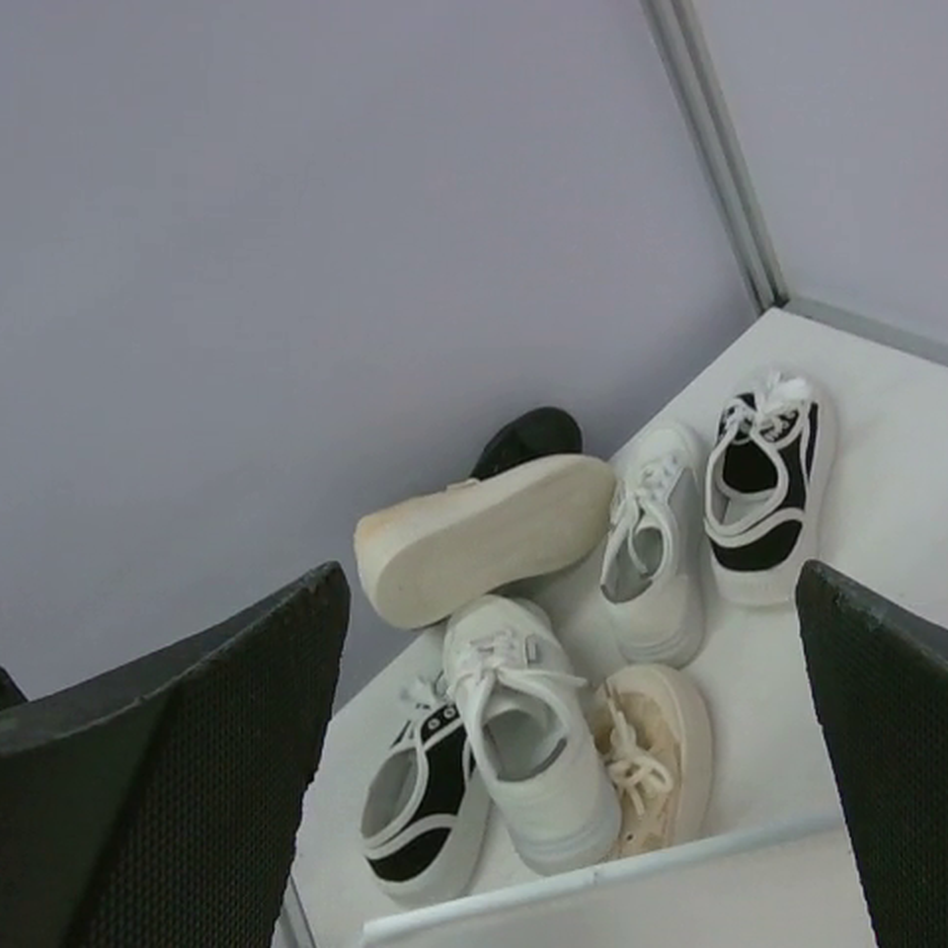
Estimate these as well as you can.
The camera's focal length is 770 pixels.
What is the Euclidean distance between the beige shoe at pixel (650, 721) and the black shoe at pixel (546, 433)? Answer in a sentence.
The distance is about 12.0 inches.
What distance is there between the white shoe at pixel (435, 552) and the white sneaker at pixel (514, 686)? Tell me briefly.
About 5.2 inches.
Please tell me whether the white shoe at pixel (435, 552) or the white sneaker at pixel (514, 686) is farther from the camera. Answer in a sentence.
It's the white shoe.
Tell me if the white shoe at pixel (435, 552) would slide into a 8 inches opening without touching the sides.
Yes.
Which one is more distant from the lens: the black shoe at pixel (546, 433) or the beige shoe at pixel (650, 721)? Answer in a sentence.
The black shoe is farther.
